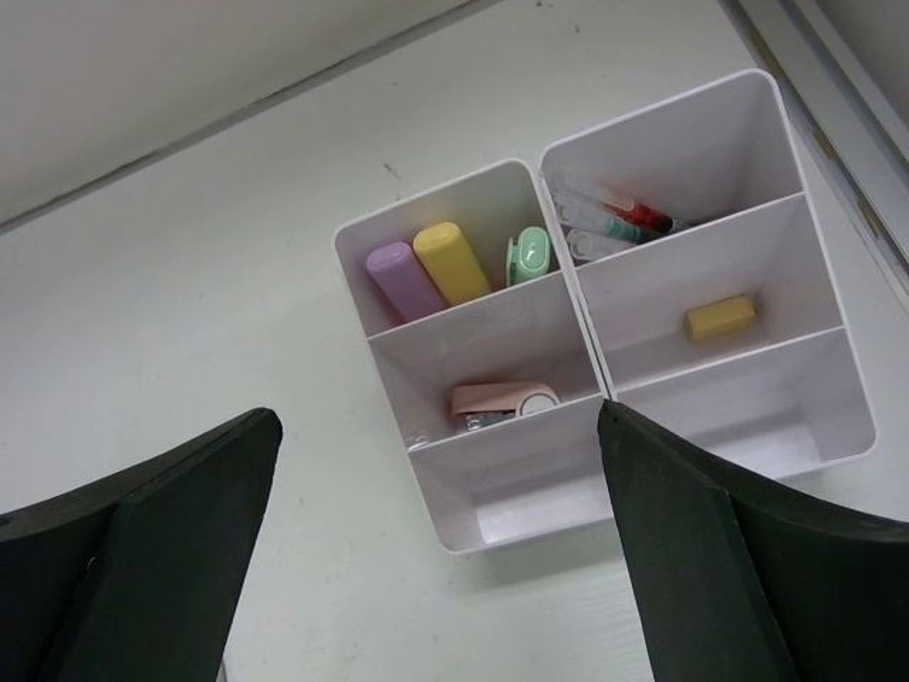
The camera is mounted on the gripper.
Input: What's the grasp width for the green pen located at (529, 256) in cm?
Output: 1.9
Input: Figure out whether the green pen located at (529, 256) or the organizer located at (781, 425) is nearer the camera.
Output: green pen
